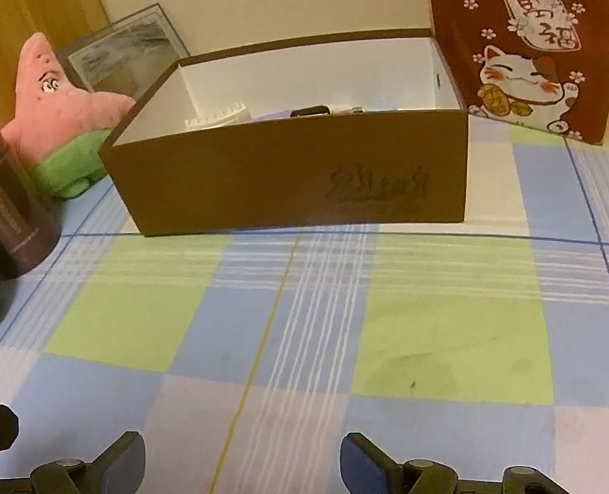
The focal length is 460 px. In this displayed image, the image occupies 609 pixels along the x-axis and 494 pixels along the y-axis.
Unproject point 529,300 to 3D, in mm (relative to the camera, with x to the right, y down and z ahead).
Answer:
(187, 37, 352)

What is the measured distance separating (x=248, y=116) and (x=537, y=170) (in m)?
0.36

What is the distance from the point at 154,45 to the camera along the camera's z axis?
2.480 feet

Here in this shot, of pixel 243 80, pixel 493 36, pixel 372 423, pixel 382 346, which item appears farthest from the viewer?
pixel 243 80

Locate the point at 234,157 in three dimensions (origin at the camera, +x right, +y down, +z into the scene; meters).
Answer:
(-0.060, -0.081, 0.410)

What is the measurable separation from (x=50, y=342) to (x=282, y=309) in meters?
0.23

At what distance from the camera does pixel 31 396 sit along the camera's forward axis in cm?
34.7

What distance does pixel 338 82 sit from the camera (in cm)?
59.5

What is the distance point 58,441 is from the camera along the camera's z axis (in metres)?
0.31

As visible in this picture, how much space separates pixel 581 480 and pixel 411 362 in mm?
151

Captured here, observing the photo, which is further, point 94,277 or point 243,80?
point 243,80

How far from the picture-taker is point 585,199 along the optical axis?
0.43 meters

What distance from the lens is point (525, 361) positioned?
309 mm

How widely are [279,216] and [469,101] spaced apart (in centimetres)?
31.7

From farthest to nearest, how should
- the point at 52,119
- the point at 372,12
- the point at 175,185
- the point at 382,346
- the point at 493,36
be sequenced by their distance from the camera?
the point at 372,12 > the point at 52,119 > the point at 493,36 > the point at 175,185 > the point at 382,346

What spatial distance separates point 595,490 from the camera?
22.0 centimetres

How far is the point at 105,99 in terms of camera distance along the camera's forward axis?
2.002ft

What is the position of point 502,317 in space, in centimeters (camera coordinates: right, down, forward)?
(15.8, 5.0, 34.3)

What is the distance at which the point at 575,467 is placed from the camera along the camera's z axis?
23.5cm

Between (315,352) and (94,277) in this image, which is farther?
(94,277)

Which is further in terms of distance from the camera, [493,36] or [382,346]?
[493,36]

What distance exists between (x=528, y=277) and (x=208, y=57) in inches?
18.79

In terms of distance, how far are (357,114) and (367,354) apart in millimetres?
189
